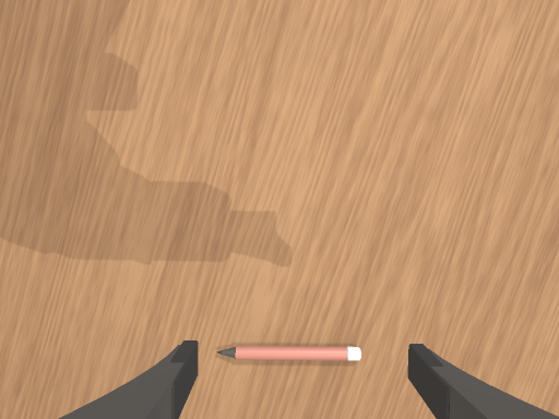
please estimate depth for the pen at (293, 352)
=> Depth: 231 millimeters.
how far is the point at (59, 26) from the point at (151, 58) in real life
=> Roughly 59 millimeters in a straight line.
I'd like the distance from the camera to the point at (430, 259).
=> Depth: 234 millimeters.
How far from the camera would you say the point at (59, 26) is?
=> About 223 millimeters.
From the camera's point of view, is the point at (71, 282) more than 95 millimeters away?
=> yes
